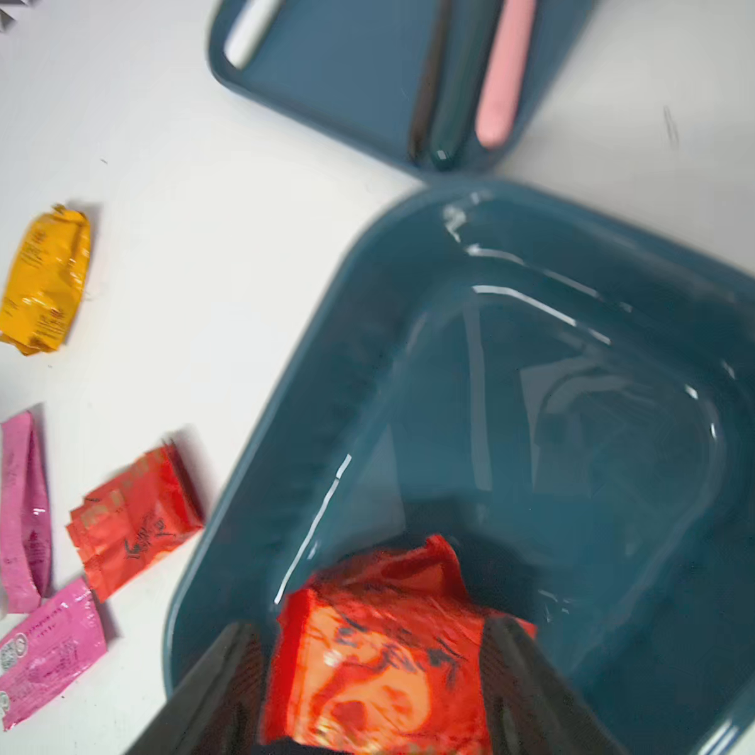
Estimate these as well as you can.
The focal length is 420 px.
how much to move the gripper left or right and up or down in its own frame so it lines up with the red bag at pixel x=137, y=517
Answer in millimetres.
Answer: left 123 millimeters, then down 98 millimeters
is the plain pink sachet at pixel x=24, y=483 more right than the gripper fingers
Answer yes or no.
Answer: no
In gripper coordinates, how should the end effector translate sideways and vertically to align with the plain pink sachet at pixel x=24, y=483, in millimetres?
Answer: left 240 millimeters, then down 121 millimeters
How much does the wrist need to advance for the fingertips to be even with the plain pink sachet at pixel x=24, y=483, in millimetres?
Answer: 198 millimeters
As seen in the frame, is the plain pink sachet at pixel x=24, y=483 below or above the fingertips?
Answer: above
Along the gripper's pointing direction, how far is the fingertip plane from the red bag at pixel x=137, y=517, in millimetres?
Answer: 139 millimeters
